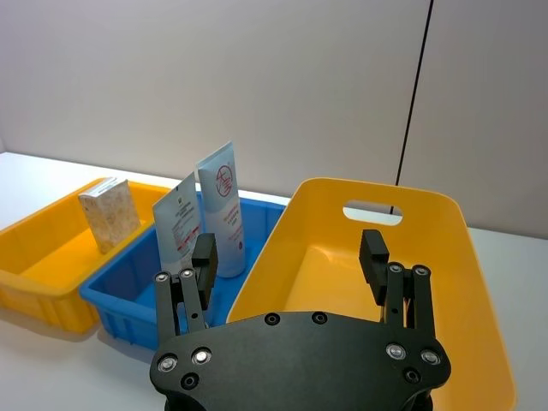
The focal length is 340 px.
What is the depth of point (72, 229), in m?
0.53
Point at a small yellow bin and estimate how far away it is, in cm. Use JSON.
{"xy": [44, 265], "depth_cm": 47.4}
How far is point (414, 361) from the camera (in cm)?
10.4
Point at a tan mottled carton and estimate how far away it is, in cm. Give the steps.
Position in the image: (109, 214)
Endpoints: (87, 222), (135, 205)
Size in the image = √((135 − 87)² + (222 − 205)²) = 51 px
Physical size ≈ 6.9 cm
Distance from the camera = focal length × physical size ÷ size in the image = 340 × 6.9 ÷ 51 = 46.0 cm
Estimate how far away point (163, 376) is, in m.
0.10
